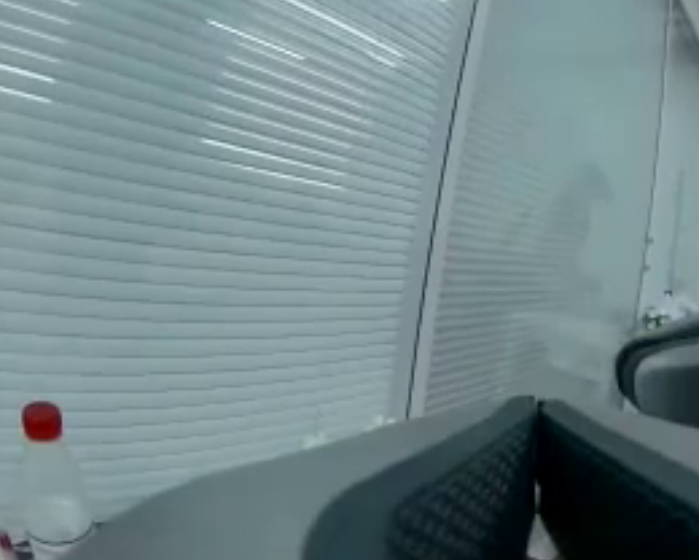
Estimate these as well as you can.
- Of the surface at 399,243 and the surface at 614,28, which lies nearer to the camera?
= surface at 399,243
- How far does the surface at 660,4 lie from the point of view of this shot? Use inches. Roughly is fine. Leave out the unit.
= 42
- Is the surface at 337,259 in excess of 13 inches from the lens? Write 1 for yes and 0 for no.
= 1
